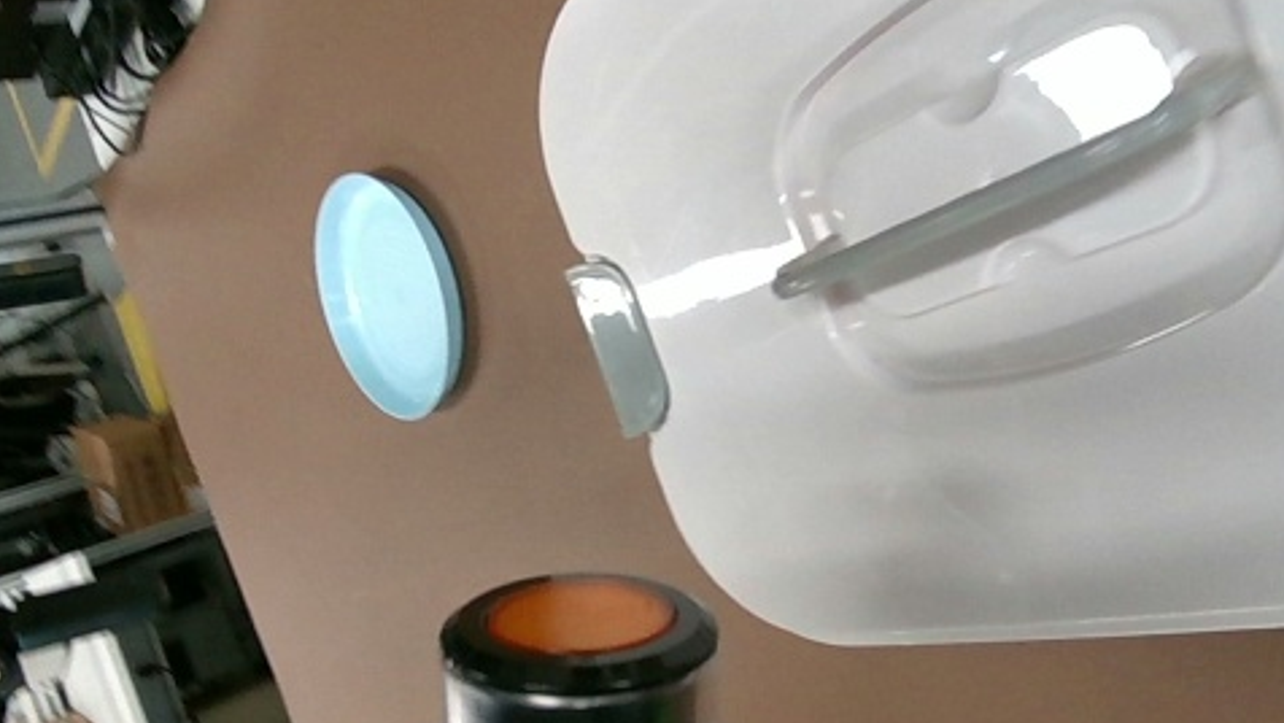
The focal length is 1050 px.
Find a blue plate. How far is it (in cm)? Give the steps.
Position in the image: (387, 279)
Edge pixels: (359, 172), (420, 416)
Size in pixels = sqrt((420 - 359)**2 + (416 - 172)**2) = 252 px
Actual size ~ 18.3 cm
Distance = focal length * actual size / size in pixels = 1050 * 18.3 / 252 = 76.2 cm
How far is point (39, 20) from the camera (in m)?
1.032
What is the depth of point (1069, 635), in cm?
28.3
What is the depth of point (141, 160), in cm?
112.0
